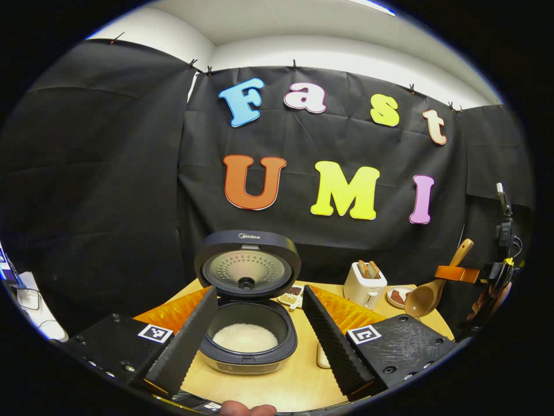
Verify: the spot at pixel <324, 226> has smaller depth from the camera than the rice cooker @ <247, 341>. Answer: nope
